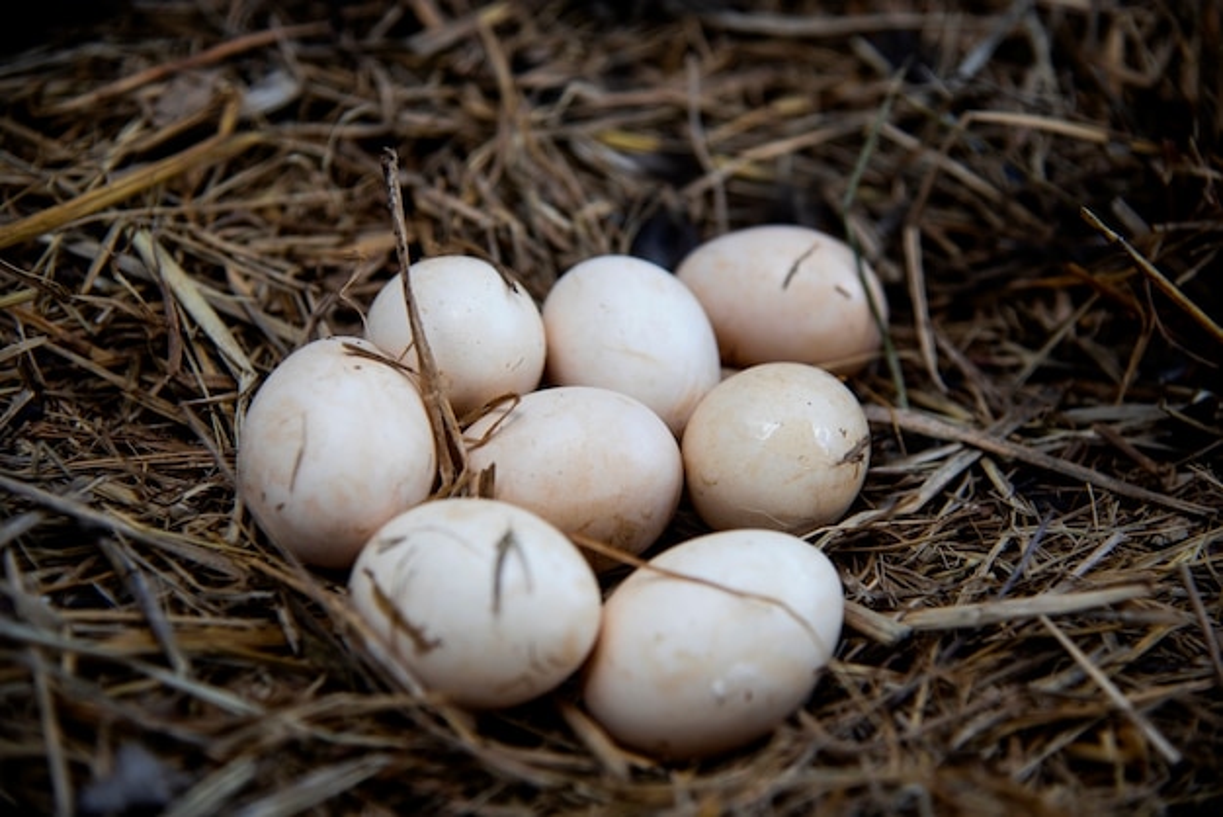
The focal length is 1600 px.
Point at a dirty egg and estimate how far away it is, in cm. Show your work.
Location: (477, 601)
Edges: (354, 567), (596, 634)
Size in pixels = √((596 − 354)² + (634 − 567)²) = 251 px
Real size ≈ 4.9 cm
Distance from the camera = focal length × real size / size in pixels = 1600 × 4.9 / 251 = 31.2 cm
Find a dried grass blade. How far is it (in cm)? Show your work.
Location: (1024, 456)
Edges: (868, 405), (1216, 511)
Size in pixels = √((1216 − 868)² + (511 − 405)²) = 364 px
Real size ≈ 9.2 cm
Distance from the camera = focal length × real size / size in pixels = 1600 × 9.2 / 364 = 40.4 cm
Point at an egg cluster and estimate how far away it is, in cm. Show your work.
Location: (589, 477)
Edges: (243, 495), (864, 460)
Size in pixels = √((864 − 243)² + (495 − 460)²) = 622 px
Real size ≈ 13.6 cm
Distance from the camera = focal length × real size / size in pixels = 1600 × 13.6 / 622 = 35.0 cm
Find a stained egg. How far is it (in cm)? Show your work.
Location: (714, 644)
Edges: (596, 720), (831, 563)
Size in pixels = √((831 − 596)² + (720 − 563)²) = 283 px
Real size ≈ 5.6 cm
Distance from the camera = focal length × real size / size in pixels = 1600 × 5.6 / 283 = 31.7 cm
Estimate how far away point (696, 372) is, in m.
0.39
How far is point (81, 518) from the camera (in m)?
0.34
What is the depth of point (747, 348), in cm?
41.8
